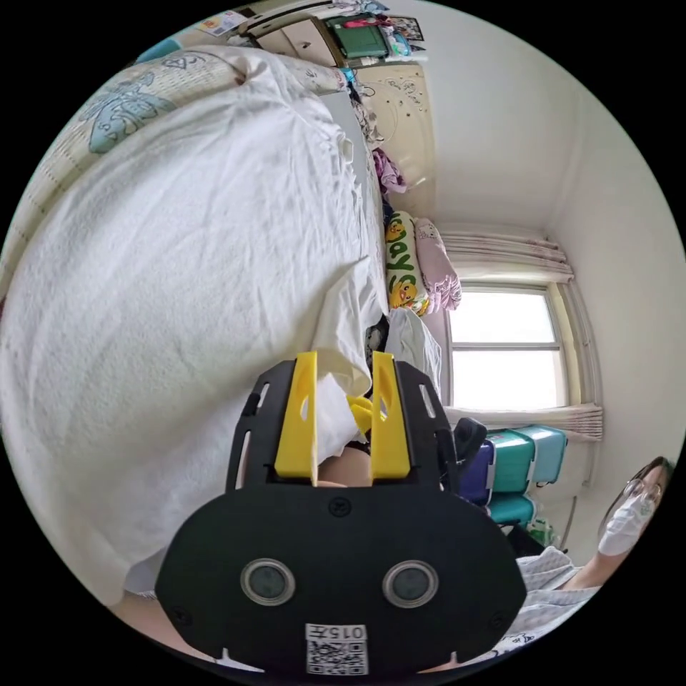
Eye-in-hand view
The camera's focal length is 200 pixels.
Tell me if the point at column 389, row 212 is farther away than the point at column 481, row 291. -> no
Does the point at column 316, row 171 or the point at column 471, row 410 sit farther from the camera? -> the point at column 471, row 410
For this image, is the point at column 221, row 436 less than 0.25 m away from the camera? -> yes
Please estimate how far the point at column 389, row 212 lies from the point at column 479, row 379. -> approx. 1.99 m
